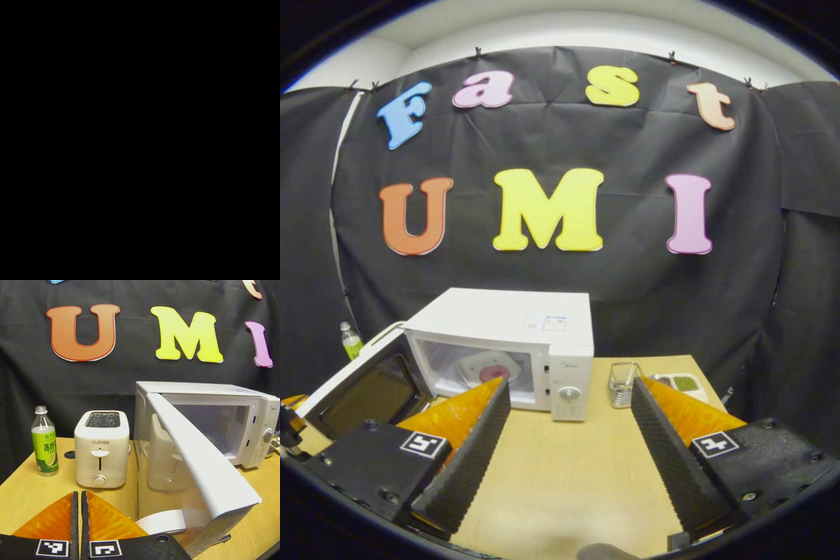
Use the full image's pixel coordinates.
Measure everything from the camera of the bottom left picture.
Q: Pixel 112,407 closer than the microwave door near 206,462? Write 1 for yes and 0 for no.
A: 0
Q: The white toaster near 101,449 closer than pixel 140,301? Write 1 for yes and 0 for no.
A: 1
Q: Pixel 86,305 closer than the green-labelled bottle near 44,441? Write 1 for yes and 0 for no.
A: 0
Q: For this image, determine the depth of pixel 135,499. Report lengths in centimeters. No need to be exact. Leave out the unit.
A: 35
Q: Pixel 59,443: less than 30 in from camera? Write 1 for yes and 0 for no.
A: 1
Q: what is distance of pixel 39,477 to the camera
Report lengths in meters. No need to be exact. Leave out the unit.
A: 0.37
